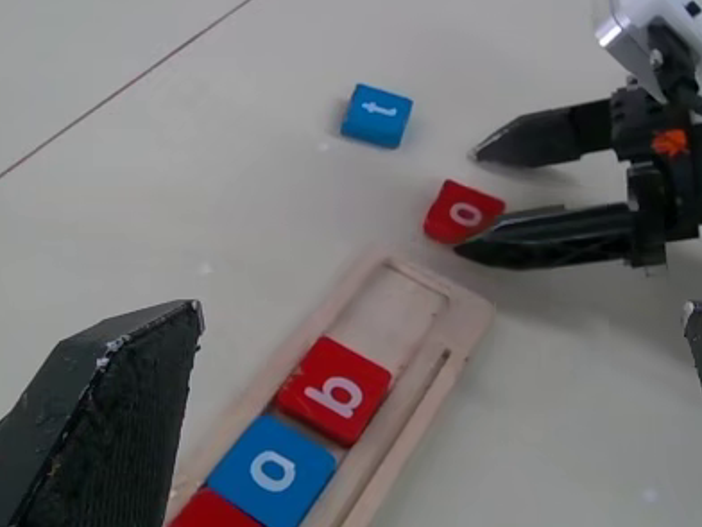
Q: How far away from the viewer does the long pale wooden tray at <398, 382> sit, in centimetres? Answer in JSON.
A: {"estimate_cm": 25.2}
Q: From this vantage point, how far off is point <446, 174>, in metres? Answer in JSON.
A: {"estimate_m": 0.331}
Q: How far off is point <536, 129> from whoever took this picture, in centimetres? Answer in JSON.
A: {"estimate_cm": 32.7}
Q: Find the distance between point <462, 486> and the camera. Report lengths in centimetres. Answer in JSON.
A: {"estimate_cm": 23.2}
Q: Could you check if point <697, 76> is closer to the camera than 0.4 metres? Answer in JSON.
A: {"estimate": true}
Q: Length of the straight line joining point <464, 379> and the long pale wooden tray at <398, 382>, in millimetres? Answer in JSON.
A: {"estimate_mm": 26}
